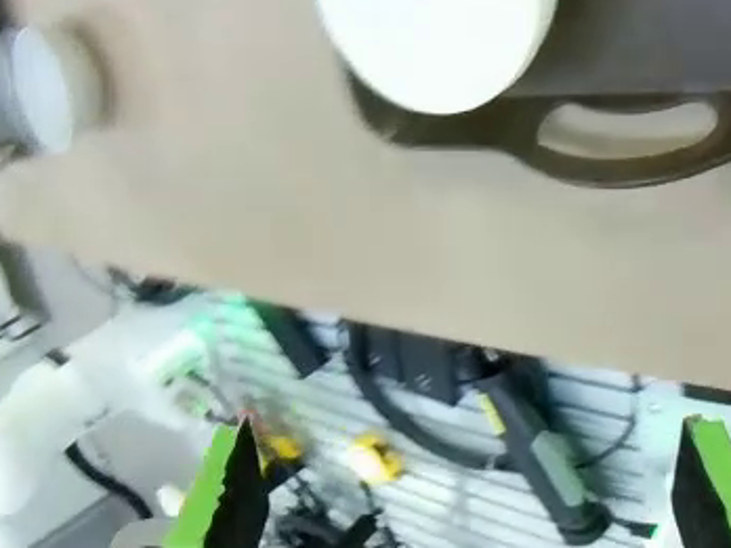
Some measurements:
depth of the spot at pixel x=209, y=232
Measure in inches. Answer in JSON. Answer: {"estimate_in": 23.9}
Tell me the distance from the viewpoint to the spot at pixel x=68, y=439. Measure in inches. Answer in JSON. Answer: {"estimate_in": 36.3}
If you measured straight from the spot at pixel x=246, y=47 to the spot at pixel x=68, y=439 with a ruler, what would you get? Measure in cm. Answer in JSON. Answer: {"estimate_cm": 65.3}
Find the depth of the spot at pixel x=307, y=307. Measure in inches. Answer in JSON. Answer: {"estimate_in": 22.0}
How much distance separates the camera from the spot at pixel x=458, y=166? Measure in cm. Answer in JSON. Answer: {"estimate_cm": 39.8}
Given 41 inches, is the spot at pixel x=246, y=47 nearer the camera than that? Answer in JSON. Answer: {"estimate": true}
